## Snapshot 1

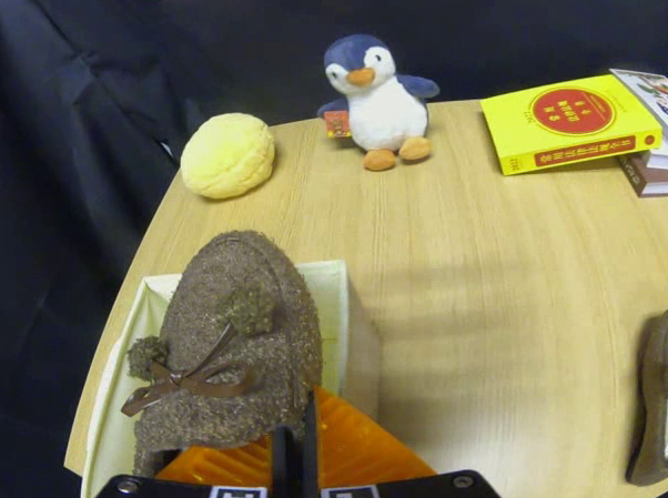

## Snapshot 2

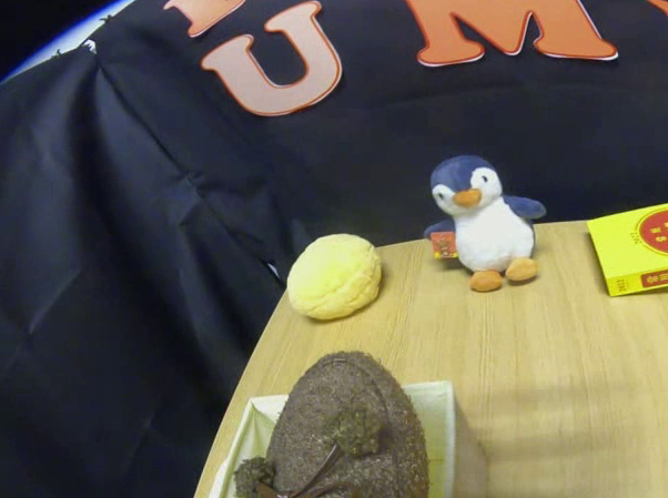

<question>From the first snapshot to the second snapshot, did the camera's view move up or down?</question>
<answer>up</answer>
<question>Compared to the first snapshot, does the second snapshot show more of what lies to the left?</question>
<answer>yes</answer>
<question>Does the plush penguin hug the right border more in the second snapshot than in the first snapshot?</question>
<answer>yes</answer>
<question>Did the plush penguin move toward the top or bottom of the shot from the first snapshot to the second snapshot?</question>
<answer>bottom</answer>
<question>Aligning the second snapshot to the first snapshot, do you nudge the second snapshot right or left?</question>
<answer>left</answer>
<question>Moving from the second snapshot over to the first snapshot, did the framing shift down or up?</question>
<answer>down</answer>
